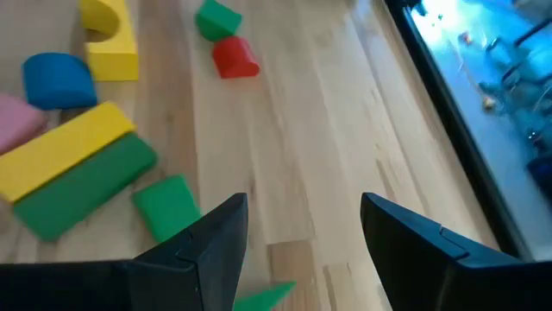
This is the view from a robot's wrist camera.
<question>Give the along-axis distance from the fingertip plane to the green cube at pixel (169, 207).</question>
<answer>5.1 centimetres</answer>
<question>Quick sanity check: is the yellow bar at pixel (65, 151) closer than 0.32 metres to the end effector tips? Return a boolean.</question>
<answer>true</answer>
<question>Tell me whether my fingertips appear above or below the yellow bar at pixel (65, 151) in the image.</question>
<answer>below</answer>
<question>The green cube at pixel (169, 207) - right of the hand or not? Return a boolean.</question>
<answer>false</answer>
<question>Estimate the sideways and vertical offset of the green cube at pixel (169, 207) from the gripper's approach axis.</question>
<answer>7.8 centimetres left, then 3.3 centimetres down</answer>
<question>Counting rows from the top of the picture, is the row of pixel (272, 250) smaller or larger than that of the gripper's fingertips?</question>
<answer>larger</answer>
